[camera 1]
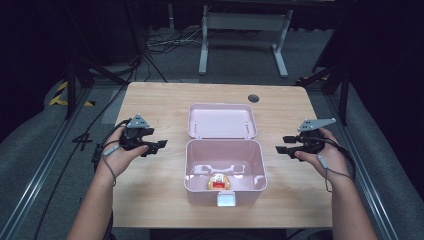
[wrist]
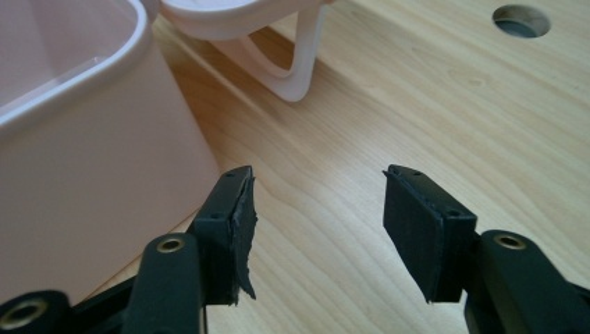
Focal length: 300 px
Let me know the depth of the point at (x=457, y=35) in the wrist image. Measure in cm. about 27.7 cm
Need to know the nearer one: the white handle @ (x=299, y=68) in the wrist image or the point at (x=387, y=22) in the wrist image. the white handle @ (x=299, y=68) in the wrist image
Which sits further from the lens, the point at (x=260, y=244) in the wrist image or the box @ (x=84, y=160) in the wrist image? the point at (x=260, y=244) in the wrist image
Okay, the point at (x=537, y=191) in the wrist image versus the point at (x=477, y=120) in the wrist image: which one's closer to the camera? the point at (x=537, y=191) in the wrist image
